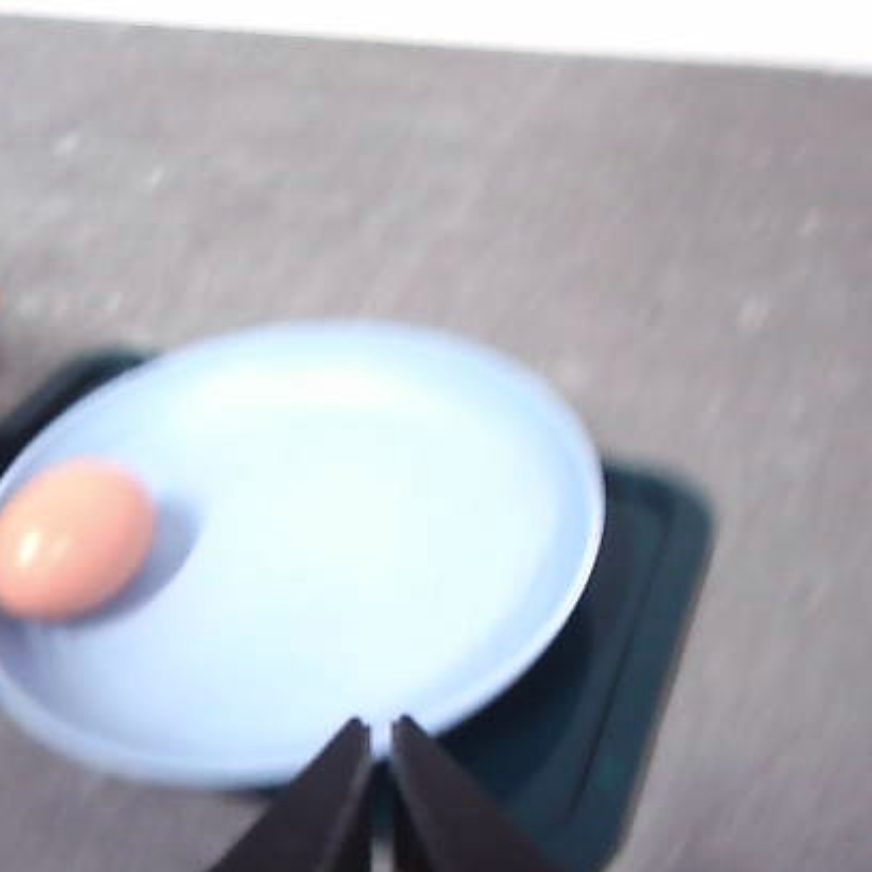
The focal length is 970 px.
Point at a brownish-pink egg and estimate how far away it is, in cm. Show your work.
Position in the image: (69, 538)
Edges: (1, 607), (132, 476)
Span in pixels = √((132 - 1)² + (607 - 476)²) = 185 px
Physical span ≈ 5.6 cm
Depth = focal length × physical span / span in pixels = 970 × 5.6 / 185 = 29.4 cm
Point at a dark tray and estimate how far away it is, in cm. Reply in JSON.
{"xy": [557, 750], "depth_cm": 26.8}
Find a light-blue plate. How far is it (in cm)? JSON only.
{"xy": [374, 492], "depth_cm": 33.8}
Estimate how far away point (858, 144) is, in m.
0.51
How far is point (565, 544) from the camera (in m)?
0.29
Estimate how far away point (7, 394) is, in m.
0.41
